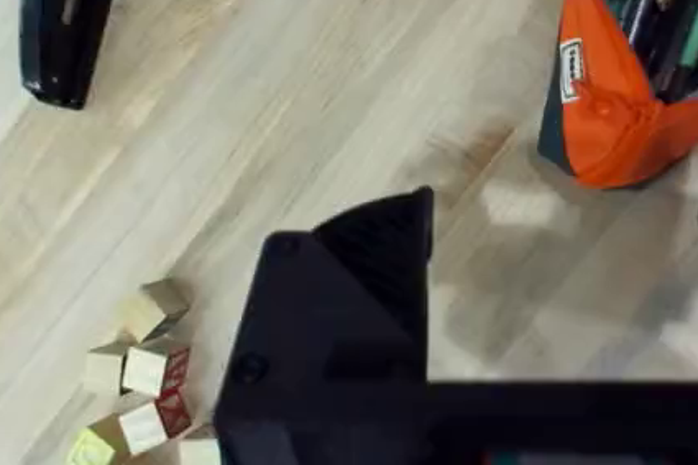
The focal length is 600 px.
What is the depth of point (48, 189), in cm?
47.9
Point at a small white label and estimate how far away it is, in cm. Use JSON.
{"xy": [572, 48], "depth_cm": 35.2}
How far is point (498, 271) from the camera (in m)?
0.413
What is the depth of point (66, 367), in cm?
47.0
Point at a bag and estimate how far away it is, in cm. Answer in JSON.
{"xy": [623, 127], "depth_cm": 32.6}
